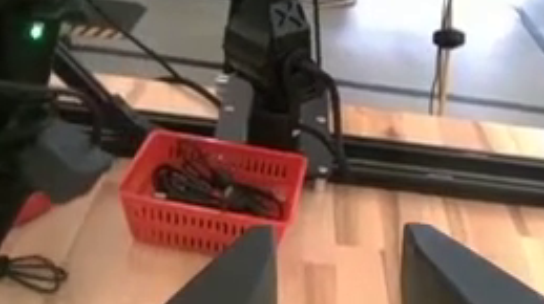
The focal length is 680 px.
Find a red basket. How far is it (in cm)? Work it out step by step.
Position in the image: (175, 225)
Edges: (122, 180), (295, 211)
Size in pixels = sqrt((295 - 122)^2 + (211 - 180)^2) = 176 px
Physical size ≈ 15.2 cm
Distance from the camera = focal length * physical size / size in pixels = 680 * 15.2 / 176 = 58.7 cm
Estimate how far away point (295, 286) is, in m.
0.573
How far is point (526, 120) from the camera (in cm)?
286.0
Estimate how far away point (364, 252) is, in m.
0.619
